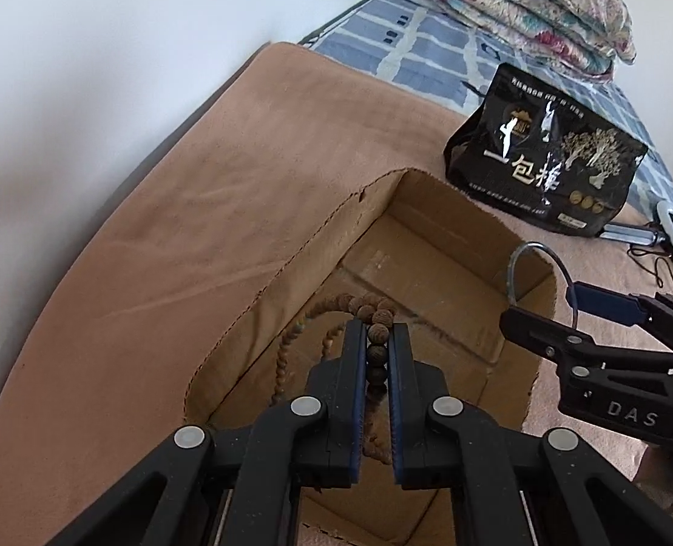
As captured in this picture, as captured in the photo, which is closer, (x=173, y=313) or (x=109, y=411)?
(x=109, y=411)

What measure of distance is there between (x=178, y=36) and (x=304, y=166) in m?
0.185

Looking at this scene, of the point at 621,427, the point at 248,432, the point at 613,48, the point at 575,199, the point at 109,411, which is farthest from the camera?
the point at 613,48

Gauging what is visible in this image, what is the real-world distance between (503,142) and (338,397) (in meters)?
0.355

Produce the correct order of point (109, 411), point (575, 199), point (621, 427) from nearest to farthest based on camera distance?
point (621, 427) → point (109, 411) → point (575, 199)

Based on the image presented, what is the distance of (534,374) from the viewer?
22.6 cm

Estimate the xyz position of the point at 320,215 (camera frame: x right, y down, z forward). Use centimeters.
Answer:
(-1.4, -5.2, 33.5)

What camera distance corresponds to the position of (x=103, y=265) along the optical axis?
0.255 meters

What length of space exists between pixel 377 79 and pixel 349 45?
15.6 cm

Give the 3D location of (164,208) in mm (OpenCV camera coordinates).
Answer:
(-149, -52, 296)

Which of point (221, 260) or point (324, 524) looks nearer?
point (324, 524)

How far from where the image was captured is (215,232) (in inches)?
11.74

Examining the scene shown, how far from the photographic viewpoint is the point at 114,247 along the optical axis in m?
0.265

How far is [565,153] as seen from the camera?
35.3cm

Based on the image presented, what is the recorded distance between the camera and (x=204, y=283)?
10.71 inches

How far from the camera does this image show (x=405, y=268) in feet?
1.042

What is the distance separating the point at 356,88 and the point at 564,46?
0.819m

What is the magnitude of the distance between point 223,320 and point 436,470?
0.218 m

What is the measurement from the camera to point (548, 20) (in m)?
0.756

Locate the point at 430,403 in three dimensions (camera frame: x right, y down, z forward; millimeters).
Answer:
(22, 31, 83)

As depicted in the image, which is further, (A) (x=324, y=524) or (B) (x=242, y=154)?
(B) (x=242, y=154)

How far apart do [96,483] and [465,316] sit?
316mm

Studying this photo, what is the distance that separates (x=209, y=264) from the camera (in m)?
0.281
